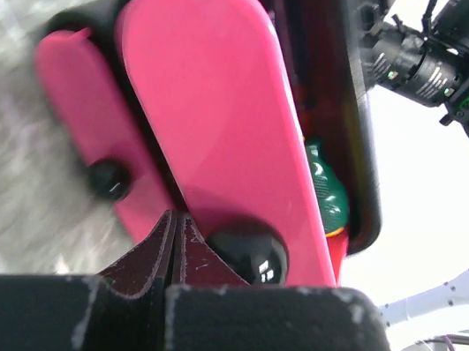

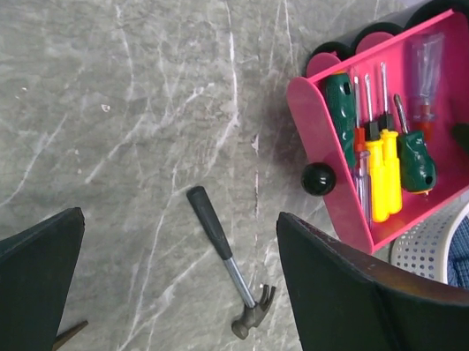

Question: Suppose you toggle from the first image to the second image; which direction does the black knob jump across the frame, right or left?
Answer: Right.

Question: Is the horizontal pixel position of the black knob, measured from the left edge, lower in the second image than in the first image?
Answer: No.

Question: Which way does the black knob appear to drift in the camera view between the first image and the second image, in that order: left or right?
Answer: Right.

